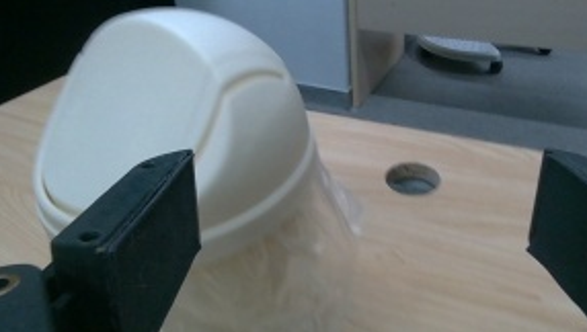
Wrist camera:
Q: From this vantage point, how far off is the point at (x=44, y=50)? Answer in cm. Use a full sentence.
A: Along the camera's viewing axis, the point at (x=44, y=50) is 156.4 cm out.
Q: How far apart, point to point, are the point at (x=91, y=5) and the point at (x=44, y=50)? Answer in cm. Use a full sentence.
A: Measured point to point, the point at (x=91, y=5) and the point at (x=44, y=50) are 22.5 cm apart.
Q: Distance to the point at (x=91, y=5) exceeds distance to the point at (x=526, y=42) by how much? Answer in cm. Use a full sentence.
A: Along the optical axis, the point at (x=91, y=5) is offset behind the point at (x=526, y=42) by 36.2 cm.
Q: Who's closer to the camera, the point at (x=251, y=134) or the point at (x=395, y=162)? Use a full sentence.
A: Of the point at (x=251, y=134) and the point at (x=395, y=162), the camera is closer to the point at (x=251, y=134).
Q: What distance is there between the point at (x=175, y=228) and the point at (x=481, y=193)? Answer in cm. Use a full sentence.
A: The distance of the point at (x=175, y=228) from the point at (x=481, y=193) is about 33.9 cm.
